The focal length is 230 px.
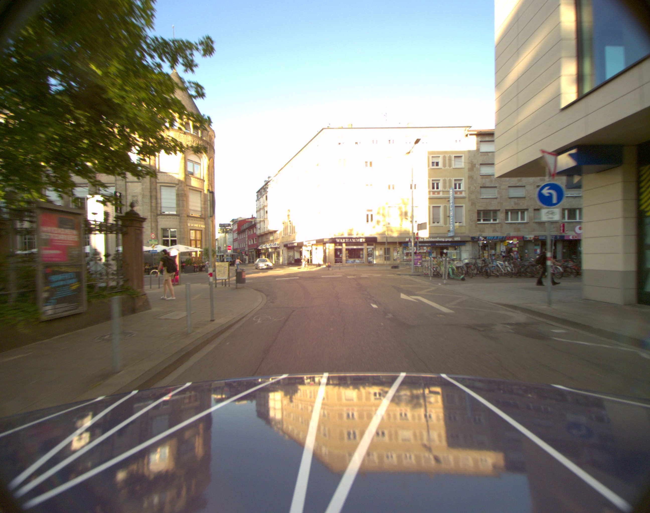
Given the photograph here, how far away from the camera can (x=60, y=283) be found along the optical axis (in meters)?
4.09

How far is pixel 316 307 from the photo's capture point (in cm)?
730

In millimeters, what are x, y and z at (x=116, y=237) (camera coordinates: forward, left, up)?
(5432, 4986, 525)

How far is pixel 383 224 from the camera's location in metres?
28.9

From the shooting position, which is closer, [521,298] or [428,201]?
[521,298]

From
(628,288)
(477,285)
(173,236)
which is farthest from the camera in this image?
(173,236)

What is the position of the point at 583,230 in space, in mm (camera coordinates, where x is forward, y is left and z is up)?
(6104, -6876, 752)

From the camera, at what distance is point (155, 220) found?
28831mm

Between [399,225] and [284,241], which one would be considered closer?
[399,225]

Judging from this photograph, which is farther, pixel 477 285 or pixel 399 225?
pixel 399 225

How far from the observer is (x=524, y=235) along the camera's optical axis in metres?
28.8

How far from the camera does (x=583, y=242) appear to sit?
605cm

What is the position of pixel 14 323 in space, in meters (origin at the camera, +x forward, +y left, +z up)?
(3.59, 4.90, -1.01)

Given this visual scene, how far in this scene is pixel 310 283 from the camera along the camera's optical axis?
43.2ft

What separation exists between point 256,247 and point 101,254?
5439 centimetres

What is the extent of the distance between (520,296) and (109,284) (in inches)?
461

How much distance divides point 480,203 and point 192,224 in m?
37.5

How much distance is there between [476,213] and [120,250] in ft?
111

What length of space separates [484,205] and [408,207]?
9.52m

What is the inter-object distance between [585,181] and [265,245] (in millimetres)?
47025

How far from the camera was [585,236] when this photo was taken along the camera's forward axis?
612 centimetres

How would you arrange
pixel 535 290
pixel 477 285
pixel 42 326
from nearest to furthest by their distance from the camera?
pixel 42 326, pixel 535 290, pixel 477 285

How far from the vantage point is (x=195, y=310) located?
6.88 meters
